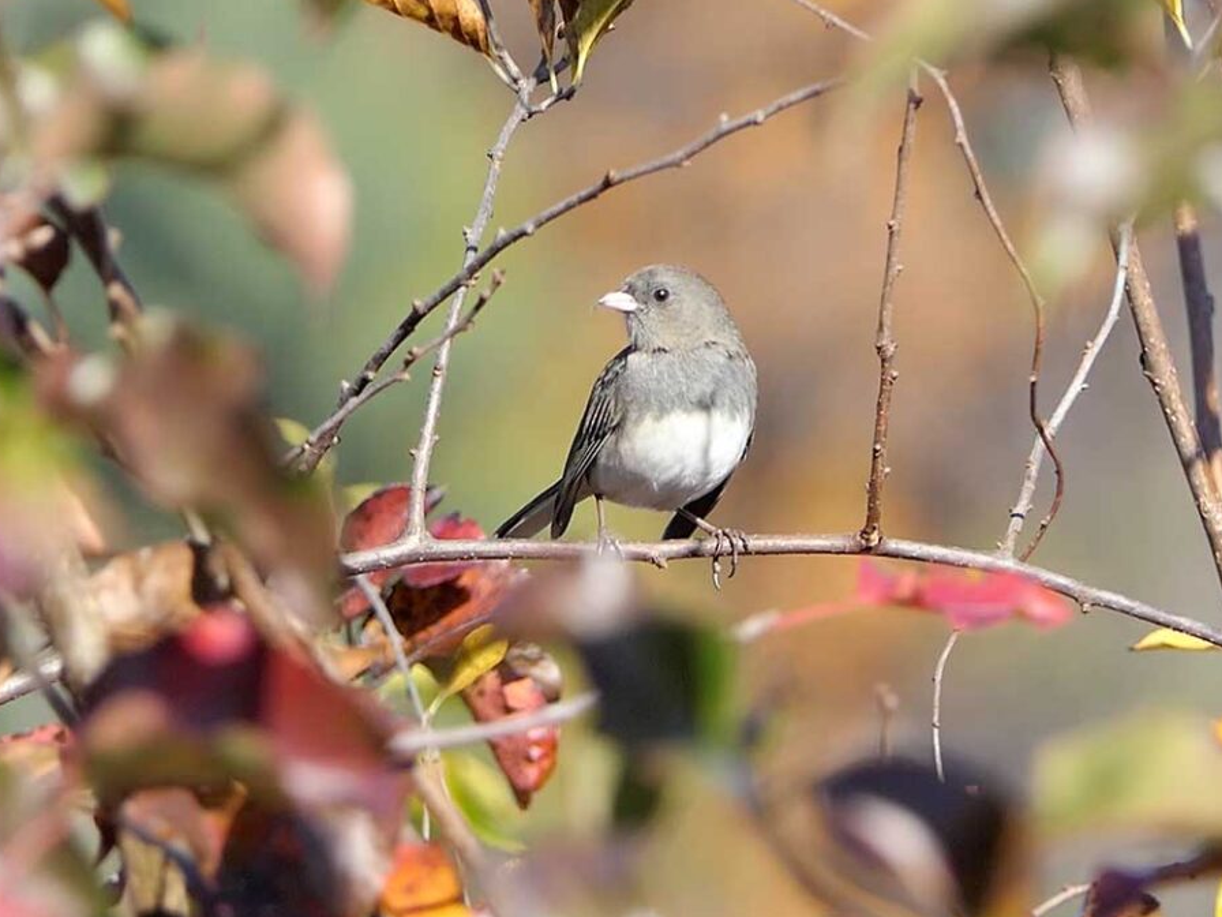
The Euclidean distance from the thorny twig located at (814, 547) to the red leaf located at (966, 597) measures 0.407 m.
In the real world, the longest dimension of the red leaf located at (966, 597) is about 0.069 m.
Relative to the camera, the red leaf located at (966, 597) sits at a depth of 0.886 m.
